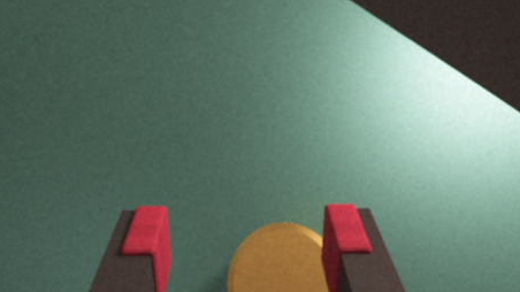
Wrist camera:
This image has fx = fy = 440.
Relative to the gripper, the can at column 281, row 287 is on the right.
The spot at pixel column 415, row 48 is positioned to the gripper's right.
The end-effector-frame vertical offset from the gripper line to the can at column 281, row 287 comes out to 5 in down.
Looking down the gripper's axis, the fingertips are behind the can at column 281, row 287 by 4 in.
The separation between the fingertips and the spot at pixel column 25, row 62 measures 16 in.
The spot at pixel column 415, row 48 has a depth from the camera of 16 in.
